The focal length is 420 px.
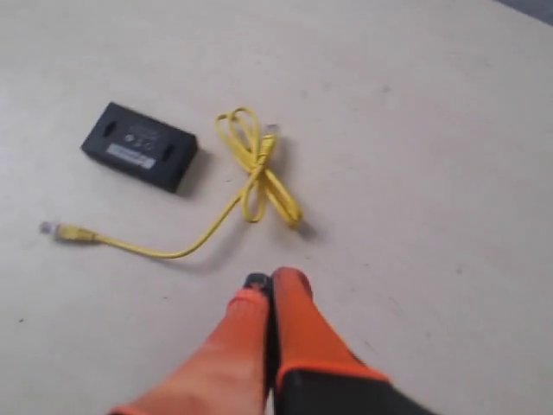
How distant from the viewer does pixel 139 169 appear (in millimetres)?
358

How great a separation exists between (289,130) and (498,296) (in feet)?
0.770

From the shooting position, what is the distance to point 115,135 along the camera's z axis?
0.367 metres

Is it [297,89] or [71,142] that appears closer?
[71,142]

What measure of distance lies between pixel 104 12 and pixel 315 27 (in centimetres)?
22.0

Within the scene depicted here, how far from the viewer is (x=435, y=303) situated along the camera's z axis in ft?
1.182

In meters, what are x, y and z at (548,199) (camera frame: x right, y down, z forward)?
(0.256, 0.009, 0.404)

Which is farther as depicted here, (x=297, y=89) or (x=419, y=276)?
(x=297, y=89)

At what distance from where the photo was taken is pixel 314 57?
1.460 feet

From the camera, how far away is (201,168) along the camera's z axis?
0.388m

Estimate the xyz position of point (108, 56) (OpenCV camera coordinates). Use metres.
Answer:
(-0.165, -0.132, 0.425)

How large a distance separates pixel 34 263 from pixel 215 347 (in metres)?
0.327

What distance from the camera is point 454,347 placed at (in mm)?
349

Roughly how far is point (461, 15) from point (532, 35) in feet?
0.266

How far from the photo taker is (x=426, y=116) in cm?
42.8

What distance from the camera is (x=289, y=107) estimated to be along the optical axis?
420 mm
